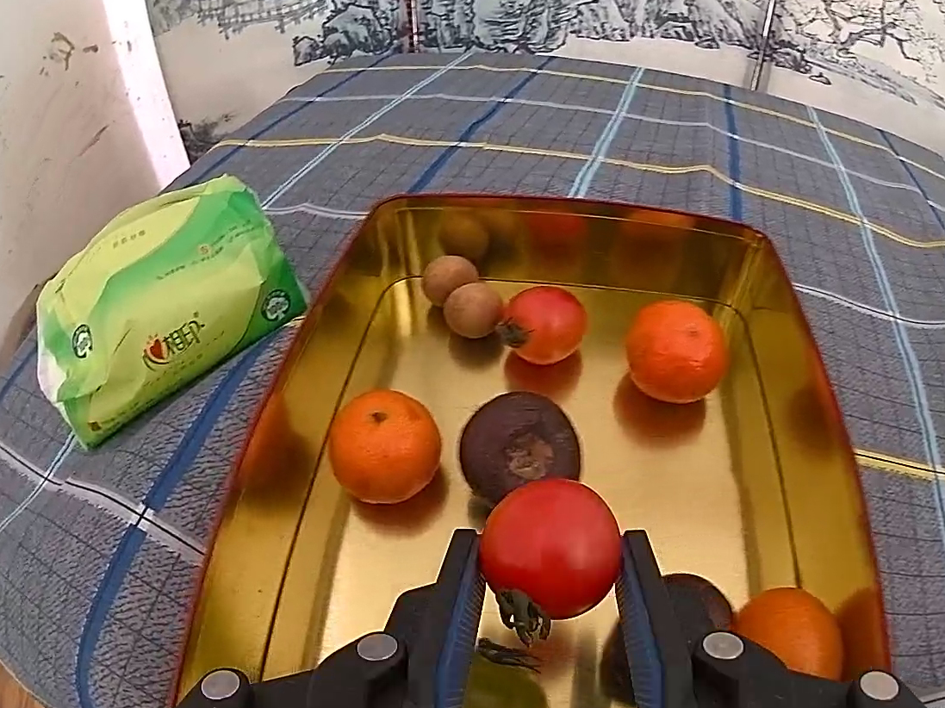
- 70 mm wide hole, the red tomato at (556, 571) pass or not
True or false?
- True.
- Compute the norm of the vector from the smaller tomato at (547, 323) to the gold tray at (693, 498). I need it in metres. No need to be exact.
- 0.09 m.
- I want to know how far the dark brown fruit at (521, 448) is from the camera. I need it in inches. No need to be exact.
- 7 in.
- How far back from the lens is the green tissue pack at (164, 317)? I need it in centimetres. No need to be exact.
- 18 cm.
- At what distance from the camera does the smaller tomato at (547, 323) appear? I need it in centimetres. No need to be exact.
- 20 cm.
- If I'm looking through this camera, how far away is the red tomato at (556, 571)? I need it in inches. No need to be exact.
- 4 in.
